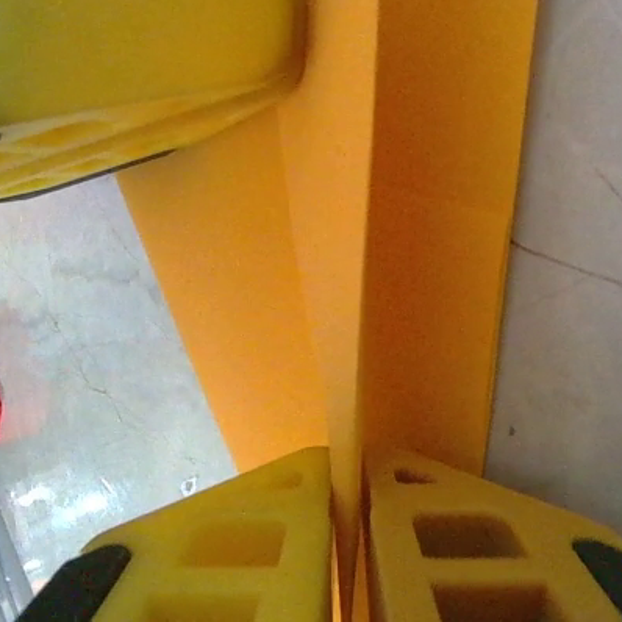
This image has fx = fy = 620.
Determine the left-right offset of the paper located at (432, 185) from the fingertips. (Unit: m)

right: 0.010

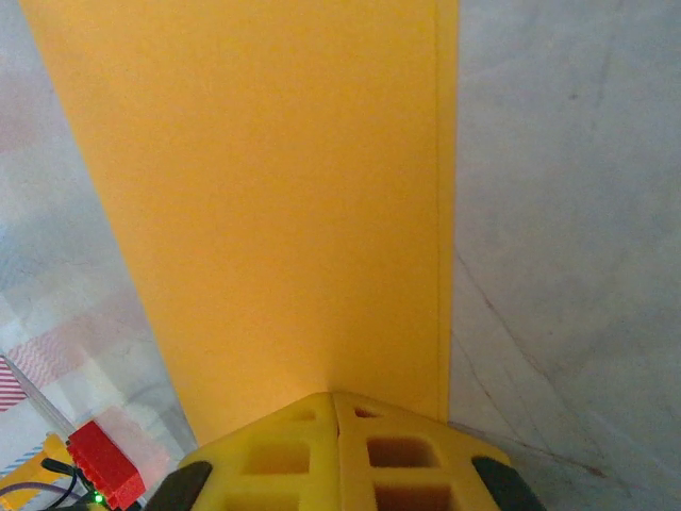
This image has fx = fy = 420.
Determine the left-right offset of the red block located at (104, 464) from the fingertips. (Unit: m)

left: 0.169

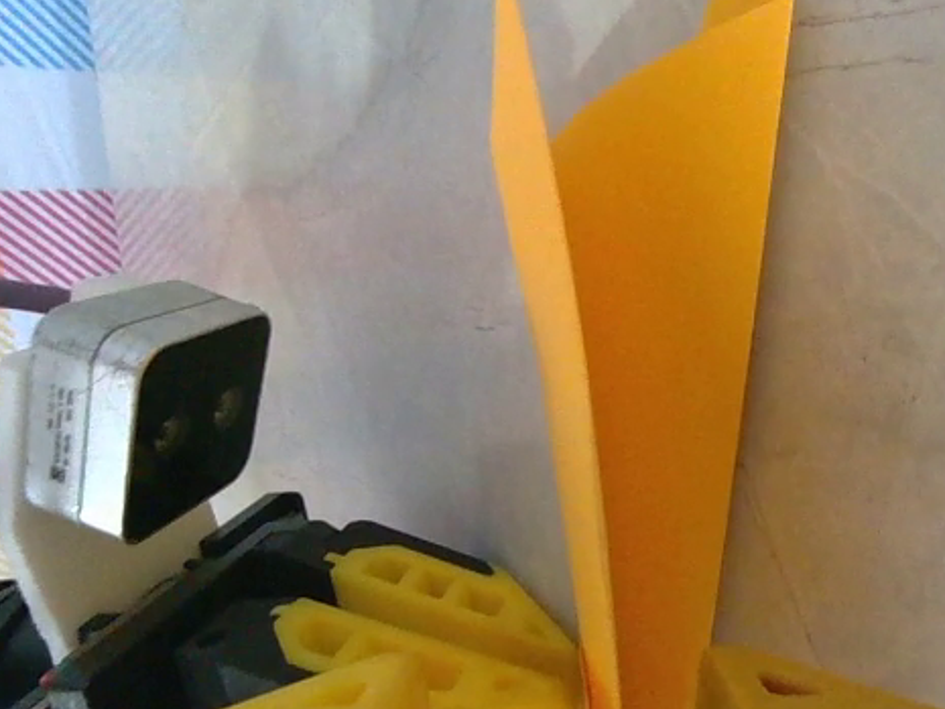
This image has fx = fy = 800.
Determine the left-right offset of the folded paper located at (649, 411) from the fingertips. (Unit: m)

right: 0.016

